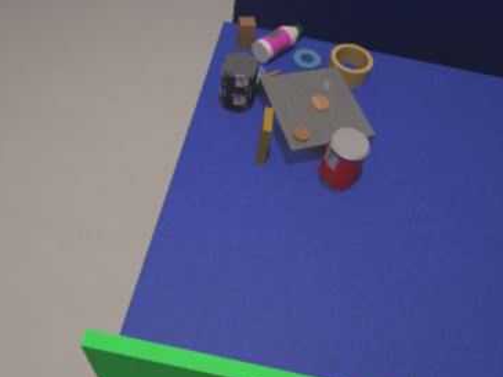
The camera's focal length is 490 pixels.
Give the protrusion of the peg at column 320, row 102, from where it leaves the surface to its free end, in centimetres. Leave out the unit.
0.6
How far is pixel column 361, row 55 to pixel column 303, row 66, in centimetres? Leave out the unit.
14.2
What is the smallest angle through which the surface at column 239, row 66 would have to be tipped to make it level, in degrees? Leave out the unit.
1
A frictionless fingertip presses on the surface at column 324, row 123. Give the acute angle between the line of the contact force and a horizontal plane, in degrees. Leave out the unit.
90
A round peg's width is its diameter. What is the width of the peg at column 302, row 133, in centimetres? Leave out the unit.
3.2
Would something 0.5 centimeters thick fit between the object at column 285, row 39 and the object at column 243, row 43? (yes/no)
Yes.
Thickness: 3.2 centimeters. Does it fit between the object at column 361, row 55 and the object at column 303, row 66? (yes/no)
No.
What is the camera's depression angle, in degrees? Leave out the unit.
57
